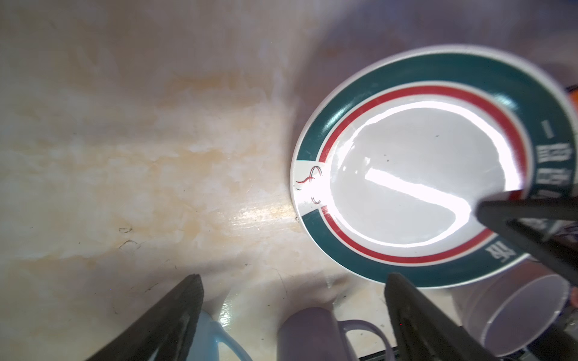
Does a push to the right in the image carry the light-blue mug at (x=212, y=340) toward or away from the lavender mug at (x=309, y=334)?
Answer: toward
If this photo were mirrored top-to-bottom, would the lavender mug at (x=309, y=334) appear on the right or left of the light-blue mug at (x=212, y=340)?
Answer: right
